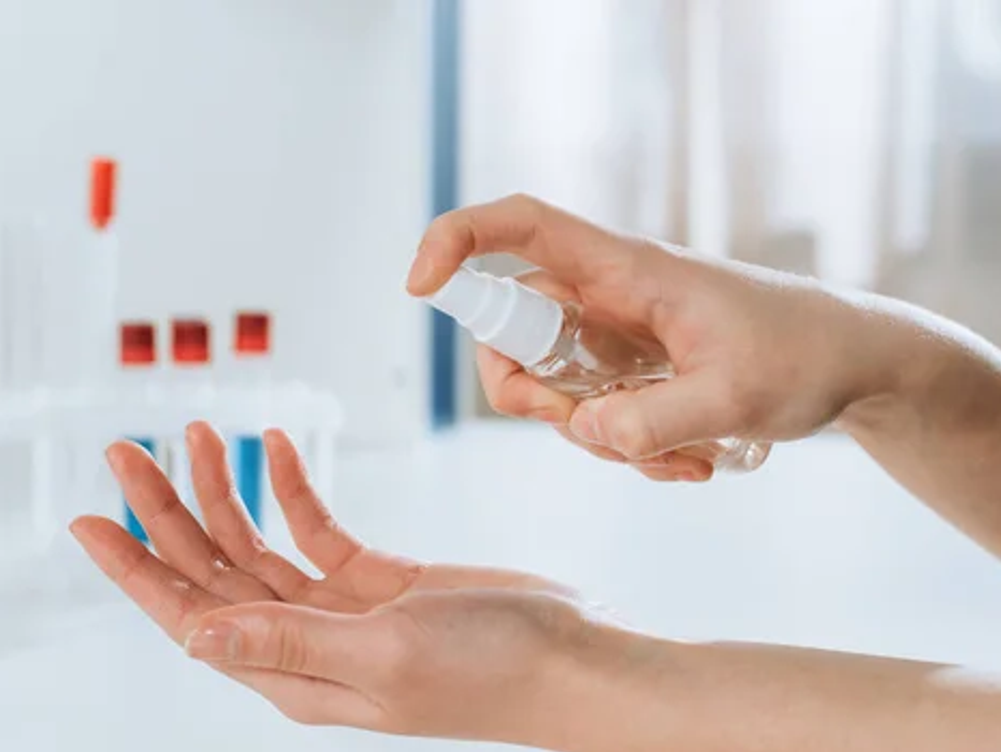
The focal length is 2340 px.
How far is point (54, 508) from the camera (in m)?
1.104
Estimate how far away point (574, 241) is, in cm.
71.0
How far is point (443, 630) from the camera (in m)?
0.649
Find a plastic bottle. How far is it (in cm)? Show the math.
Position in the image: (570, 351)
Edges: (450, 282), (763, 458)
Apparent span = sqrt((763 - 450)^2 + (458 - 282)^2) = 359 px
Real span ≈ 11.0 cm
Depth = focal length * real span / apparent span = 2340 * 11.0 / 359 = 71.7 cm
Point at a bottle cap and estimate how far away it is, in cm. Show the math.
Position in the image: (501, 314)
Edges: (443, 286), (555, 340)
Apparent span = sqrt((555 - 443)^2 + (340 - 286)^2) = 124 px
Real span ≈ 3.7 cm
Depth = focal length * real span / apparent span = 2340 * 3.7 / 124 = 69.8 cm
